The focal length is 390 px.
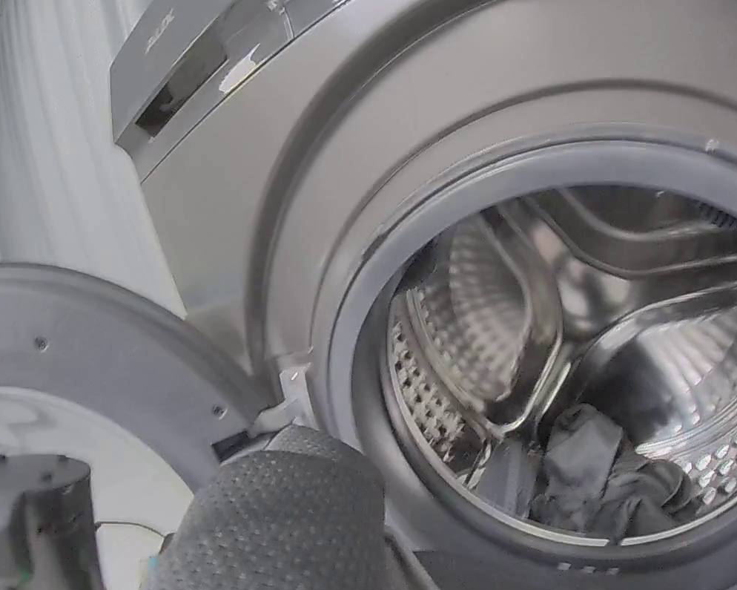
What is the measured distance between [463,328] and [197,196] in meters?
0.380

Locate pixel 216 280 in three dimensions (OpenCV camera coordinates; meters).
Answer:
(-0.113, -0.012, 0.275)

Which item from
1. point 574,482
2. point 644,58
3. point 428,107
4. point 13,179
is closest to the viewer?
point 644,58

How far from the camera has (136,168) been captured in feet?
0.932

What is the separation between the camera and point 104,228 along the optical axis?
122.2cm

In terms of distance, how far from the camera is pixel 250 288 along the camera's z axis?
0.860 ft

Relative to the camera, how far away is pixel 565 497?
13.57 inches

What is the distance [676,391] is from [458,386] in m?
0.291

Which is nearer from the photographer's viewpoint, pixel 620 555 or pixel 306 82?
pixel 306 82

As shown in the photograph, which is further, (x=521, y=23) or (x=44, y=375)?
(x=44, y=375)

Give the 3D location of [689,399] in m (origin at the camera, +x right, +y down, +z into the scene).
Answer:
(0.403, 0.123, 0.393)

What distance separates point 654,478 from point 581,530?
10.9cm

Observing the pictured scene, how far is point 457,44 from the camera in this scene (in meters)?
0.151

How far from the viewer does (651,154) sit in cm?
12.3

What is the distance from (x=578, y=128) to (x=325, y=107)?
120 mm

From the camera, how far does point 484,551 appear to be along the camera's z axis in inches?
10.86

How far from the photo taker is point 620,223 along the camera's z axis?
371mm
